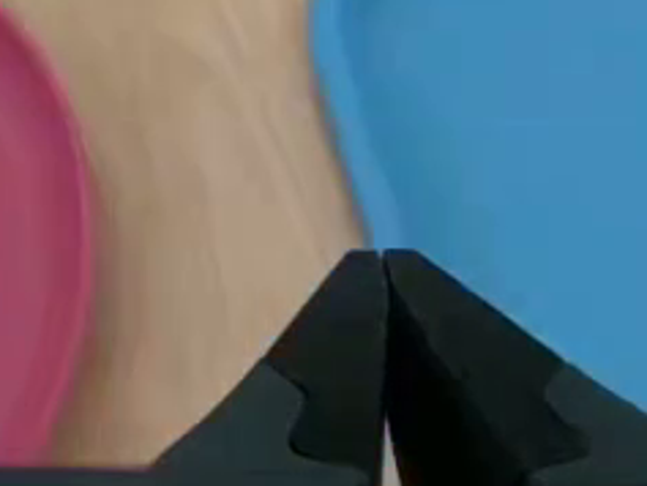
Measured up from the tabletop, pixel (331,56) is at 21 millimeters.
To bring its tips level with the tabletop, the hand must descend 155 millimeters.
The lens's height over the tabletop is 263 millimeters.
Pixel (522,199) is 0 millimeters above the tabletop.
